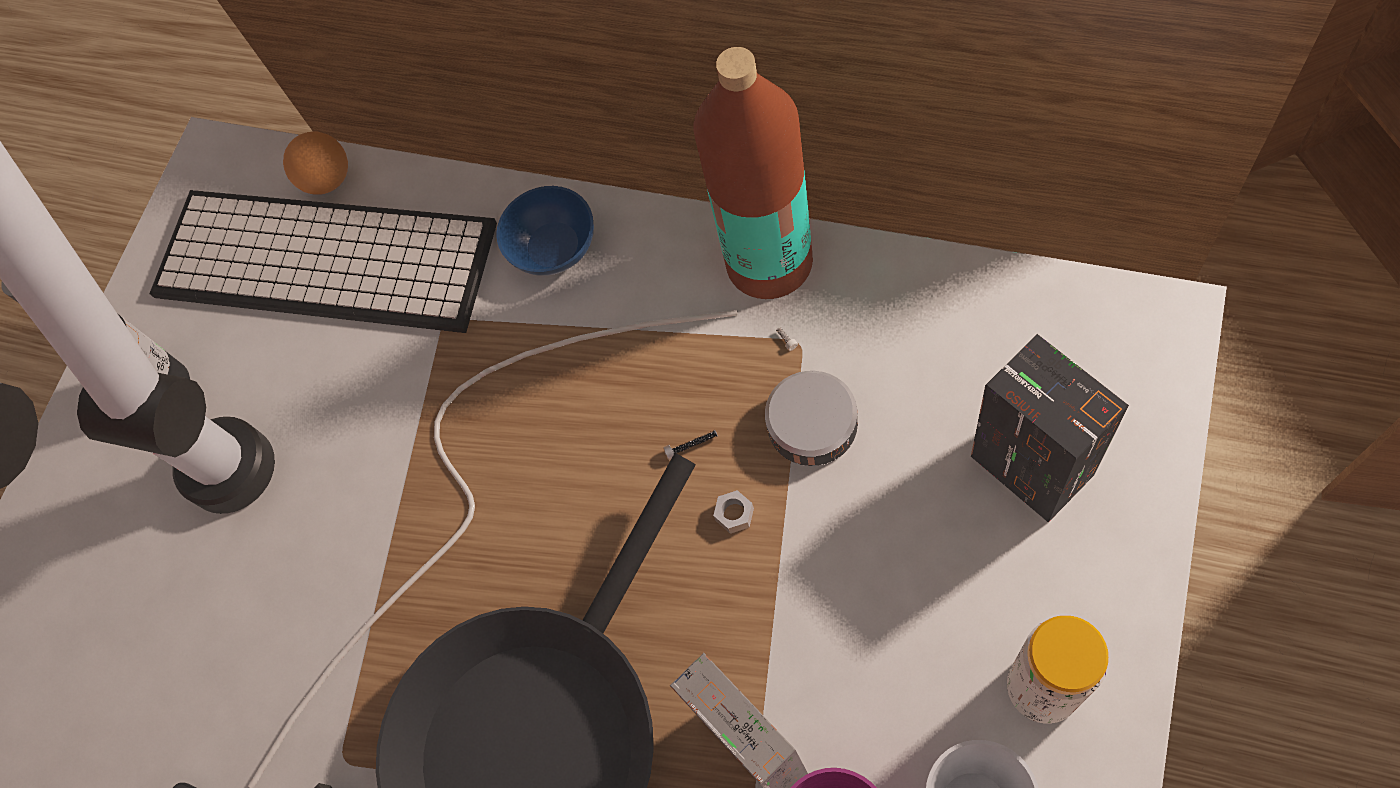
depth from camera for the box @ (1045, 427)
In m, please. Roughly is fine.
0.9 m

which one is more distant the keyboard @ (326, 260) or pixel (438, 670)
The keyboard @ (326, 260)

At what distance from the camera does pixel (139, 145) appear, in m? Roughly is fine.
2.4 m

